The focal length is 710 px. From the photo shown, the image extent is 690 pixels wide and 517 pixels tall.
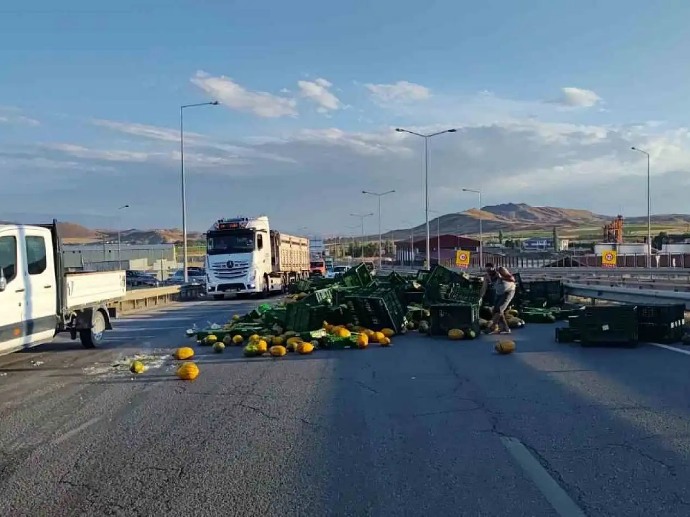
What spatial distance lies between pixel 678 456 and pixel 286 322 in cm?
1038

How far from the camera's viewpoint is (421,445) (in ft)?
20.5

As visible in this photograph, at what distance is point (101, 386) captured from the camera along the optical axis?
31.0ft

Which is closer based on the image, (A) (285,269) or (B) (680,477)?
(B) (680,477)

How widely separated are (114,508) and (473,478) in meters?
2.58

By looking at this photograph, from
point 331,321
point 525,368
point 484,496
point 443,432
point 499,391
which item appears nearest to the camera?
point 484,496

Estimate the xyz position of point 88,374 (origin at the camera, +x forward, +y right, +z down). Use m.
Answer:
(10.51, -3.78, 1.71)

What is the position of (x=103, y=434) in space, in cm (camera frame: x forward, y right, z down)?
(689, -233, 170)

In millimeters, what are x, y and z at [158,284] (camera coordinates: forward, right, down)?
(52445, -13754, 1911)

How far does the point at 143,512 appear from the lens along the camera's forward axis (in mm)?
4749

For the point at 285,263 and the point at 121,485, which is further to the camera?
the point at 285,263

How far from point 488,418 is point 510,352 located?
15.8ft

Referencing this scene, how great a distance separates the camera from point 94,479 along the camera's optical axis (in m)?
5.50

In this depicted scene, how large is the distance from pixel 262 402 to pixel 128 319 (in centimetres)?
1498

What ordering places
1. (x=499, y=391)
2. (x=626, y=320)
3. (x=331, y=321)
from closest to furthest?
(x=499, y=391) < (x=626, y=320) < (x=331, y=321)

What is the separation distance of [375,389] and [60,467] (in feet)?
13.6

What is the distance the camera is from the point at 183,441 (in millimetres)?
6546

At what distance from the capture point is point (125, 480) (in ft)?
17.9

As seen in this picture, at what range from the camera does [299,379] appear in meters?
9.88

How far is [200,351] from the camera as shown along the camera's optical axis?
1312cm

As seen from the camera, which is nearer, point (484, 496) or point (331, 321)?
point (484, 496)

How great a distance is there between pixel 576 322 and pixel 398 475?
8.22 meters

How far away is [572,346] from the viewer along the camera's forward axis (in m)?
12.5
